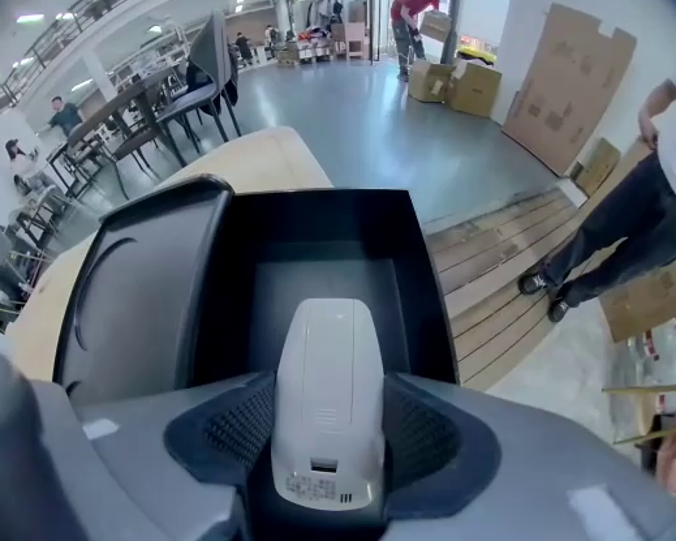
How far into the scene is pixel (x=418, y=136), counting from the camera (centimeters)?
Around 111.2 cm.
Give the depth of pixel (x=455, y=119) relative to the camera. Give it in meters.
Around 1.269 m.
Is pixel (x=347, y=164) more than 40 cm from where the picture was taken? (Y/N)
Y
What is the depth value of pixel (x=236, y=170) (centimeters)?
23.8 cm or so.
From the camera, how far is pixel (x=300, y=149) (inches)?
It's about 9.8 in away.
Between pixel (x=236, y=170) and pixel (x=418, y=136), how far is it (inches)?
52.2 in or so.
